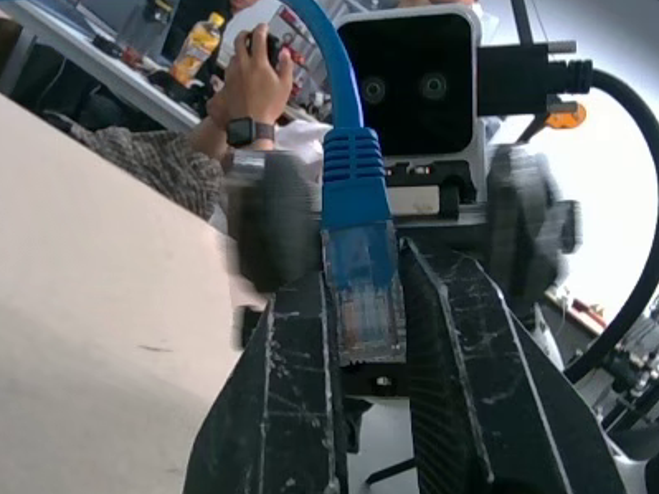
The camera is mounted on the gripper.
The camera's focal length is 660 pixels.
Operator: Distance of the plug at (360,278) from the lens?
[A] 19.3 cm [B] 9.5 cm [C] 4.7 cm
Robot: [B]
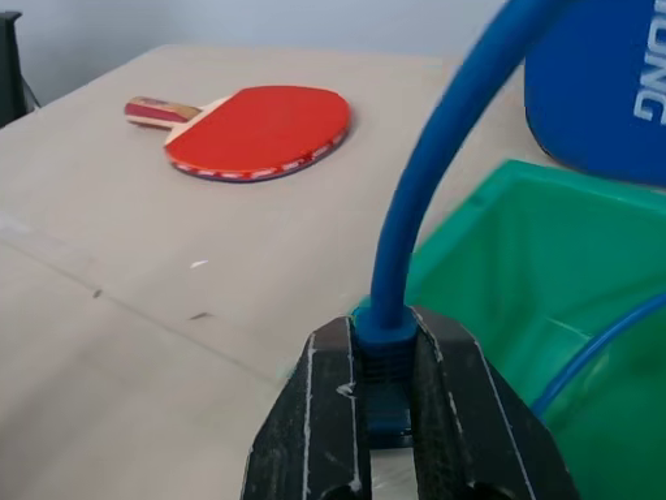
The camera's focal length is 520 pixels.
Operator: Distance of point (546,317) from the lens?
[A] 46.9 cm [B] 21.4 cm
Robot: [B]
